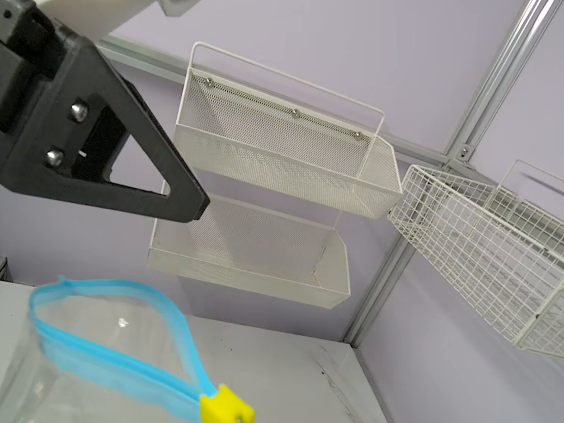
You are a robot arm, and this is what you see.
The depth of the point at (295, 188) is 54 cm.
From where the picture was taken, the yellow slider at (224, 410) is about 10 cm away.
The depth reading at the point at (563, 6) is 63 cm.
